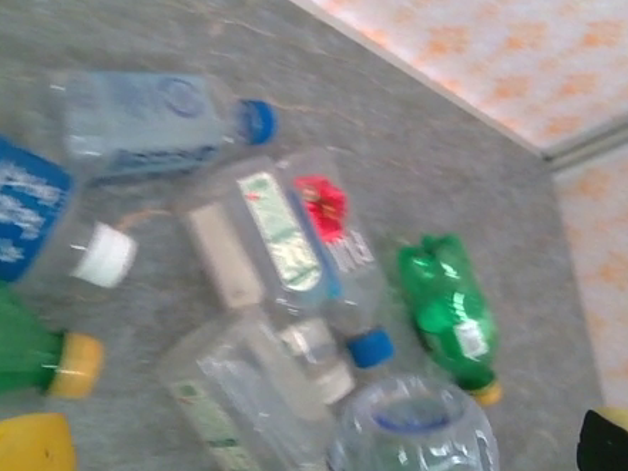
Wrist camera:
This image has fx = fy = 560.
Guess how far pixel (355, 420) is from the lens. Answer in centimeters. Tell me briefly.
=> Approximately 18.3 cm.
If I'm looking through this camera, how far away is pixel (296, 76) (centimeters)? Tell me briefly.
=> Depth: 50.6 cm.
Looking at this photo, what's the depth of pixel (167, 401) (centimeters)? Tell me briefly.
=> Around 32.6 cm.
Check: pixel (80, 370) nearer than 10 cm to camera? (Y/N)
=> N
At what distance from the camera does pixel (76, 394) appear (centimeters)? Tell me briefly.
=> 25.7 cm from the camera.
What is the distance between the camera and pixel (554, 374) (centimeters)? Tell me briefly.
=> Estimated at 64.5 cm.
Camera distance of pixel (247, 195) (centimeters)? Tell me briefly.
=> Maybe 33.8 cm.
How far do you reckon pixel (167, 401) is from pixel (76, 394) (centimeters)? Tell me briefly.
=> Close to 7.7 cm.
